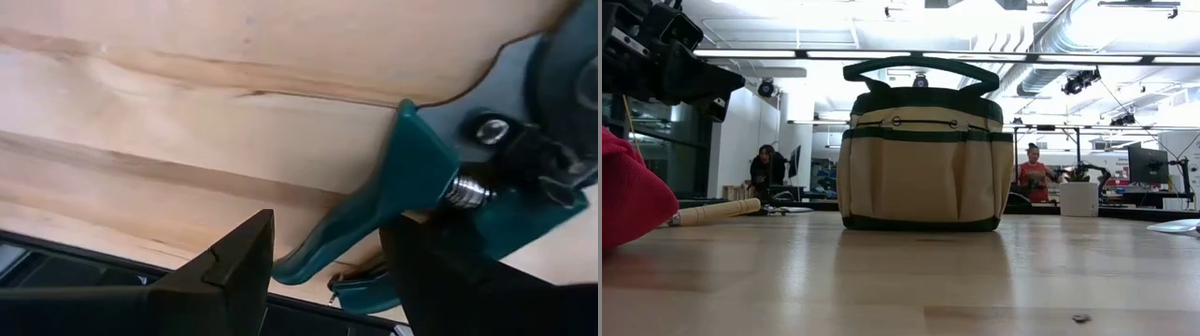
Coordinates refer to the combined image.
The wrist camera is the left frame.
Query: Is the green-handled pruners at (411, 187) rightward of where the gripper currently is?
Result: yes
